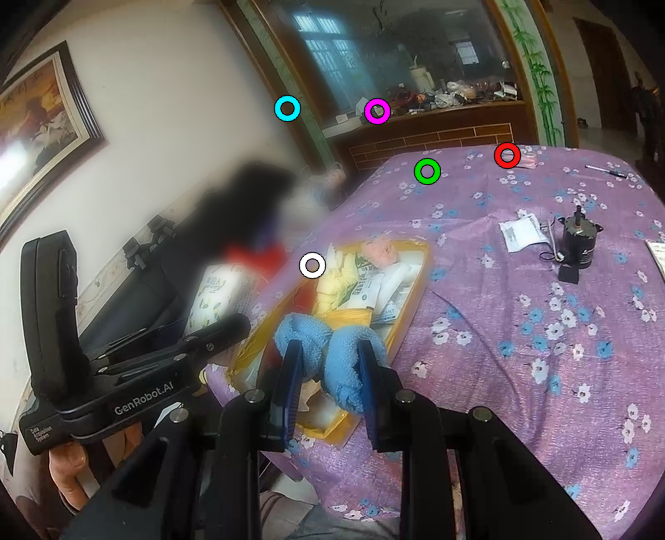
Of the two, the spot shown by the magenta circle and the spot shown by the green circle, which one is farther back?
spot shown by the magenta circle
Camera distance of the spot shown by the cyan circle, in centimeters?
145.3
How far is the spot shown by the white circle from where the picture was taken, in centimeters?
50.0
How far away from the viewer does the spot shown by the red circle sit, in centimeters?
48.6
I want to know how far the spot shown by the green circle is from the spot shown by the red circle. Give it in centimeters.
24.0
